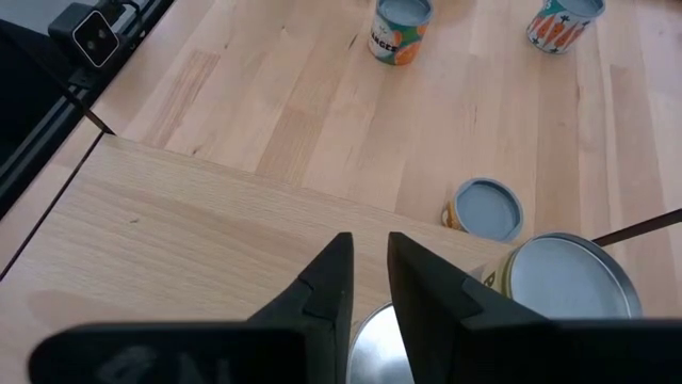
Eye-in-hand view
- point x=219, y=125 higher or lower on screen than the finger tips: higher
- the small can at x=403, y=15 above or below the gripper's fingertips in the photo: above
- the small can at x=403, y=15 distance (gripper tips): 34.3 centimetres
